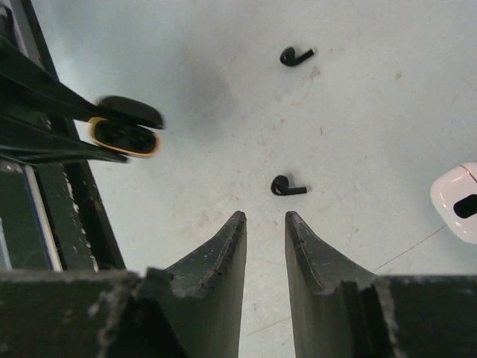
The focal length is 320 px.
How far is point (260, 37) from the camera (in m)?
0.32
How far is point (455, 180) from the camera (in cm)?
22.3
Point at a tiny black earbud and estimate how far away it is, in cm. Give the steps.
Location: (290, 61)
Opposite edges: (281, 55), (308, 58)
Size in the image = √((308 − 281)² + (58 − 55)²) = 27 px
True size ≈ 2.4 cm
Depth = focal length × true size / size in the image = 320 × 2.4 / 27 = 28.4 cm
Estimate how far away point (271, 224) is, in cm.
28.6
